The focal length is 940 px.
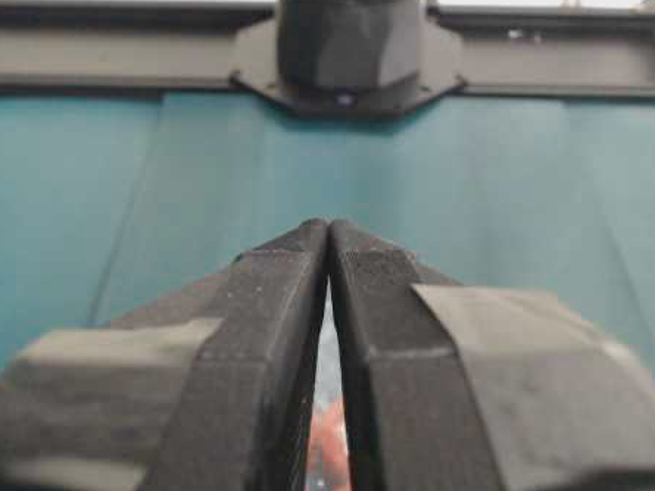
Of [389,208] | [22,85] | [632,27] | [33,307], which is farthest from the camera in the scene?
[632,27]

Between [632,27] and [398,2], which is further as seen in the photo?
[632,27]

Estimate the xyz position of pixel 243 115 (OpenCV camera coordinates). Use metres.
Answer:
(-0.068, -0.105, 0.756)

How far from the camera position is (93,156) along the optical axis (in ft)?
2.316

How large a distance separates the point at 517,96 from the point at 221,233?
0.995 ft

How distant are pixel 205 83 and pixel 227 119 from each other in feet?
0.175

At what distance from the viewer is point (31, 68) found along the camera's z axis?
0.817 metres

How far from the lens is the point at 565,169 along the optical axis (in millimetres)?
701

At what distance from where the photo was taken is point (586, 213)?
0.655m

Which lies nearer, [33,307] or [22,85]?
[33,307]

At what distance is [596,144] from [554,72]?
0.122 metres

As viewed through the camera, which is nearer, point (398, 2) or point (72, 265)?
point (72, 265)

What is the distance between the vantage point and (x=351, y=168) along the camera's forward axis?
2.282ft

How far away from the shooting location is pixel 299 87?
2.508 feet

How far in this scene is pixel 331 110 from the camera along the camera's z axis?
740 mm

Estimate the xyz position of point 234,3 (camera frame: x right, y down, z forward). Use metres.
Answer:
(-0.091, -0.237, 0.911)

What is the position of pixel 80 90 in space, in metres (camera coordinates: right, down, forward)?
(-0.206, -0.129, 0.779)

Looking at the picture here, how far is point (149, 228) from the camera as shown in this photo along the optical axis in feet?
2.079

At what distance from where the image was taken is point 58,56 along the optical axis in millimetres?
834

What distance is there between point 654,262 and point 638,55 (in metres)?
0.317

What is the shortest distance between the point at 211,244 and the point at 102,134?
17.2 cm

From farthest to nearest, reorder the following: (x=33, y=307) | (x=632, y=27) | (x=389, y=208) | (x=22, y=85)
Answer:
(x=632, y=27) > (x=22, y=85) > (x=389, y=208) > (x=33, y=307)

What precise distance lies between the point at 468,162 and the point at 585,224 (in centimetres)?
10.5
